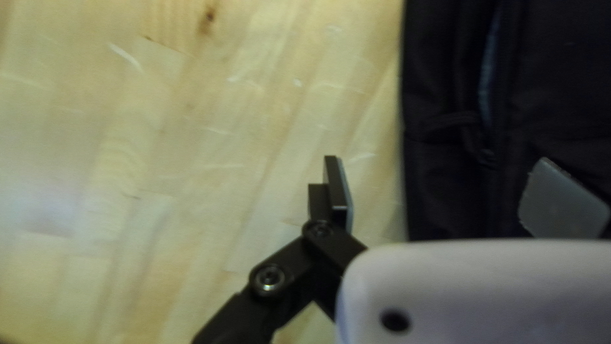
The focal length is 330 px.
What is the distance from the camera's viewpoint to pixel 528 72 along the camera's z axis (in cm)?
20.6

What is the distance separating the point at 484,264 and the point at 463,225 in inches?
8.25

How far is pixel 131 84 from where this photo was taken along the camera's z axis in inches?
7.96

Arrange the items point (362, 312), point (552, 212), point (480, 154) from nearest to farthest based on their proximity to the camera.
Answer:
point (362, 312), point (552, 212), point (480, 154)

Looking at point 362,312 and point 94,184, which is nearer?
point 362,312

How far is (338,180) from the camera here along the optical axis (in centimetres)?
14.5

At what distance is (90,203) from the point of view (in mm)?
219

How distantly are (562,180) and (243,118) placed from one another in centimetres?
18.2

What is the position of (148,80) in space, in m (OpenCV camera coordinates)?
(-0.092, -0.053, 0.205)

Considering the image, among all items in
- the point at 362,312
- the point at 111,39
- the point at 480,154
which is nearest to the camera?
the point at 362,312

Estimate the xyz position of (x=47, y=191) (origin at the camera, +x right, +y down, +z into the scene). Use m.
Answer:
(-0.156, 0.015, 0.207)

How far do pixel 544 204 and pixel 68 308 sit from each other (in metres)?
0.301

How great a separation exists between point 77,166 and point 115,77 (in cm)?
6.1

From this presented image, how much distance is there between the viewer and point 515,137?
222mm

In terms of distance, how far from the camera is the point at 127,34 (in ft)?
0.630

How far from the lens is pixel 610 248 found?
8.5cm

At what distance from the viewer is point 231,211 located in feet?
0.854

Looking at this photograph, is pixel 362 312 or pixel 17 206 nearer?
pixel 362 312

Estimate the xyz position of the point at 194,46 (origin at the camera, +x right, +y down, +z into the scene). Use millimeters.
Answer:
(-65, -74, 207)

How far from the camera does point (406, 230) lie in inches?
13.18

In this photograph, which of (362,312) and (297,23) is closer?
(362,312)

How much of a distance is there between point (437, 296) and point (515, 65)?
19.3 cm

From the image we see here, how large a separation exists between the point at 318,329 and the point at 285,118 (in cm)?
23.5
